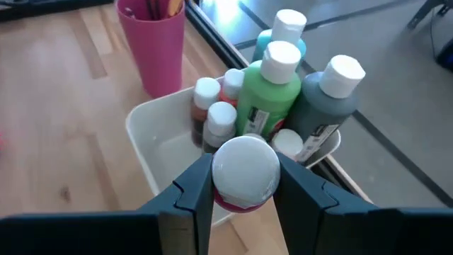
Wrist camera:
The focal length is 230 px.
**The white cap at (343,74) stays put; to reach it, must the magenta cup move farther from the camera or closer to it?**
closer

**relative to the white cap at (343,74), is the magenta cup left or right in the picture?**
left

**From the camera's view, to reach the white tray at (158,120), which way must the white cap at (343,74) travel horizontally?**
left

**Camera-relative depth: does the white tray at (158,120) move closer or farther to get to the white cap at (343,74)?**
closer

